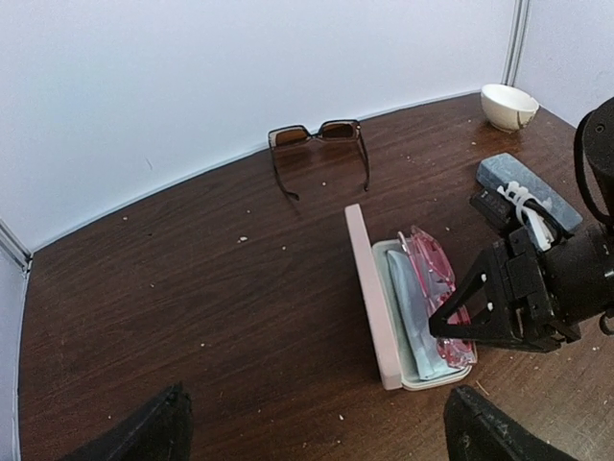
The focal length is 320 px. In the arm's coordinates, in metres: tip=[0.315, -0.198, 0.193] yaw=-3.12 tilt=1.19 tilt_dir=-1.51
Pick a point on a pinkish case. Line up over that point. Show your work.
Pinkish case: at (393, 350)
Spot straight below the gripper: (334, 457)
Gap right in the image ≈ 0.042 m
Gap up in the image ≈ 0.061 m
Image right, in the arm's axes = (cos(yaw), sin(yaw)) = (cos(-3.12), sin(-3.12)) = (-1.000, -0.022)
Image up, in the arm's axes = (-sin(yaw), cos(yaw)) = (0.022, -1.000)
Move = gap right * image right + gap up * image up = 0.042 * (-1.000, -0.022) + 0.061 * (0.022, -1.000) = (-0.041, -0.062) m
New position = tip + move = (0.315, -0.198) + (-0.041, -0.062) = (0.274, -0.260) m
Length of the move = sqrt((-0.041)^2 + (-0.062)^2) = 0.074 m
Lined up to begin with (within 0.02 m)? 0.074 >= 0.02, so no
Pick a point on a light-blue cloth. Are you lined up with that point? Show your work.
Light-blue cloth: at (432, 365)
Spot straight below the gripper: (334, 457)
Gap right in the image ≈ 0.088 m
Gap up in the image ≈ 0.073 m
Image right, in the arm's axes = (cos(yaw), sin(yaw)) = (cos(-3.12), sin(-3.12)) = (-1.000, -0.022)
Image up, in the arm's axes = (-sin(yaw), cos(yaw)) = (0.022, -1.000)
Move = gap right * image right + gap up * image up = 0.088 * (-1.000, -0.022) + 0.073 * (0.022, -1.000) = (-0.086, -0.075) m
New position = tip + move = (0.315, -0.198) + (-0.086, -0.075) = (0.229, -0.273) m
Length of the move = sqrt((-0.086)^2 + (-0.075)^2) = 0.114 m
Lined up (within 0.02 m)? 0.114 >= 0.02, so no
